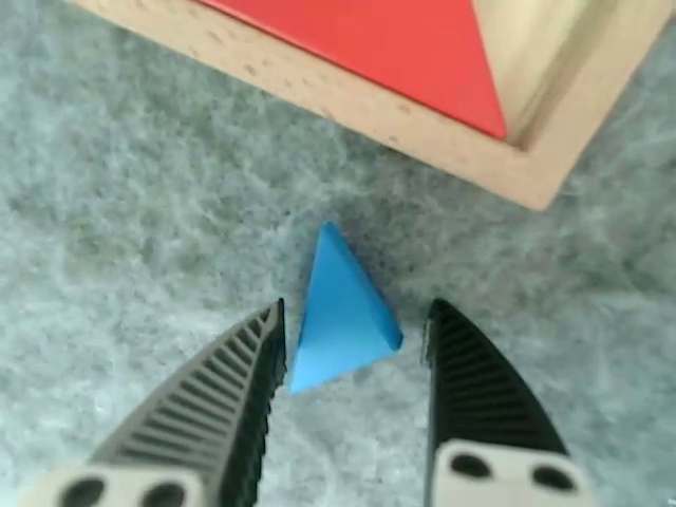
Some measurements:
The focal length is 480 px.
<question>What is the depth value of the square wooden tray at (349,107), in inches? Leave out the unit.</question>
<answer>3.7</answer>
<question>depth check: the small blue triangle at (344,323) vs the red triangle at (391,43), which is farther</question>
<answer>small blue triangle</answer>
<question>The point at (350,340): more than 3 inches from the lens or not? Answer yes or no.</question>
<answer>Yes</answer>
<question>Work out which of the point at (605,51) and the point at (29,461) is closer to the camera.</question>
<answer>point at (605,51)</answer>
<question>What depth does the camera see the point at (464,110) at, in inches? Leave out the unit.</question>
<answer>3.6</answer>
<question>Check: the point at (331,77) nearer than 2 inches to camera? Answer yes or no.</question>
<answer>No</answer>
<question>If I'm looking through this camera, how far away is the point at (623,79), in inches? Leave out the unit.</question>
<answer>3.5</answer>
